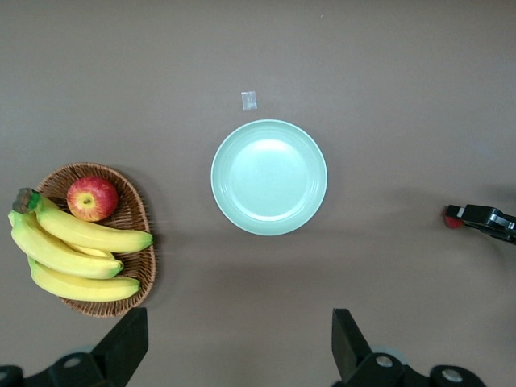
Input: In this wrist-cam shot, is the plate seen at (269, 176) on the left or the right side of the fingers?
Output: Right, judging by the image.
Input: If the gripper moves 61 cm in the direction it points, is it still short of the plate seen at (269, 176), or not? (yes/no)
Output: No.
